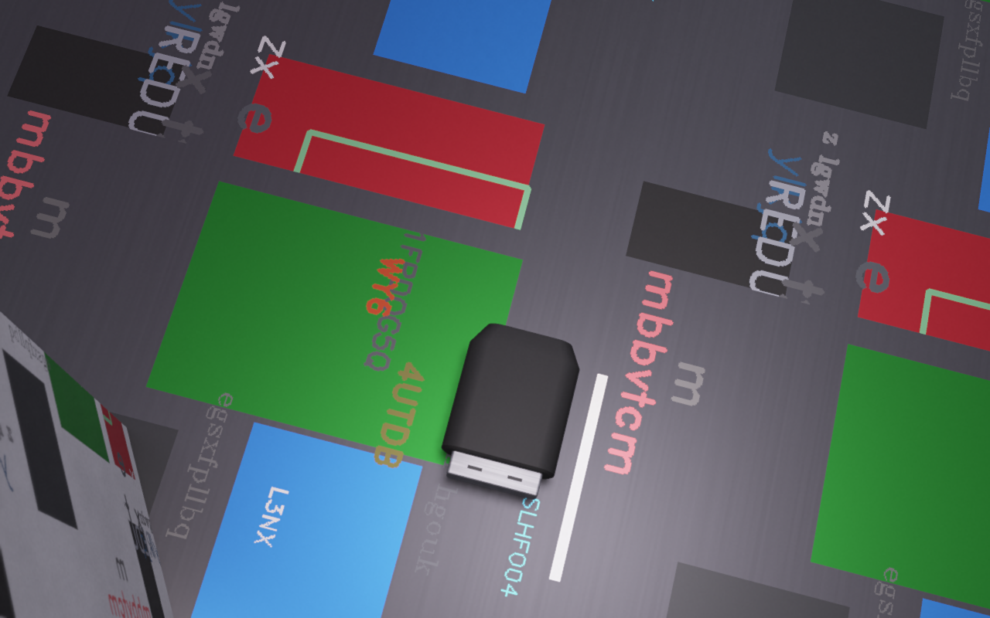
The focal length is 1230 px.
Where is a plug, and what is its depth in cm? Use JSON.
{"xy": [510, 410], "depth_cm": 33.1}
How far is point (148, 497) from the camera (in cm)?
33.2
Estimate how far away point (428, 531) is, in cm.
33.3
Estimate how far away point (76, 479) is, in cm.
25.8
